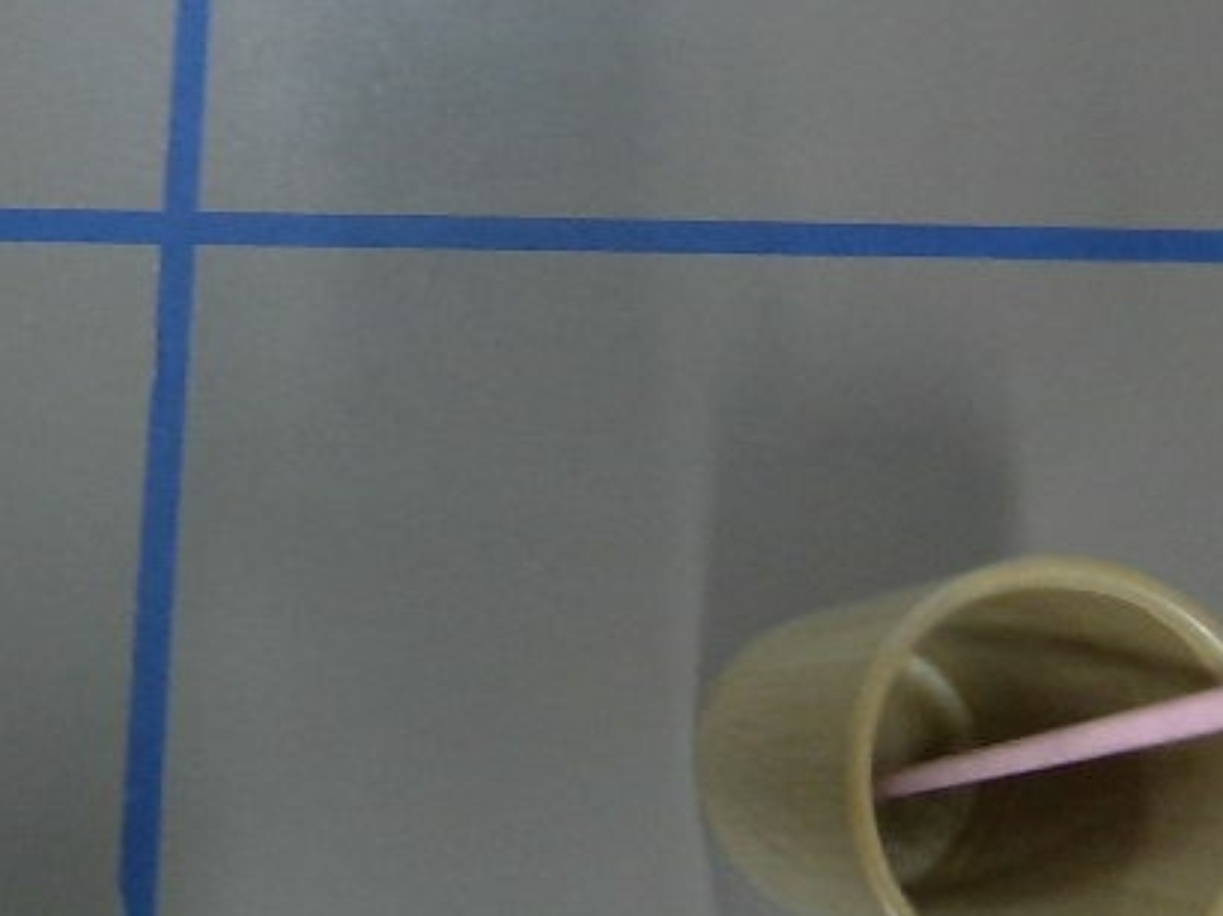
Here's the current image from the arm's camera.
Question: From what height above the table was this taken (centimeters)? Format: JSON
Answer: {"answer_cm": 38.1}

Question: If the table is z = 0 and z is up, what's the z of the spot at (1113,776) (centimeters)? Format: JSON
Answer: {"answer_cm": 7.5}

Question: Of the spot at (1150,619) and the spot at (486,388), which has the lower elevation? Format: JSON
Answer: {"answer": "spot at (486,388)"}

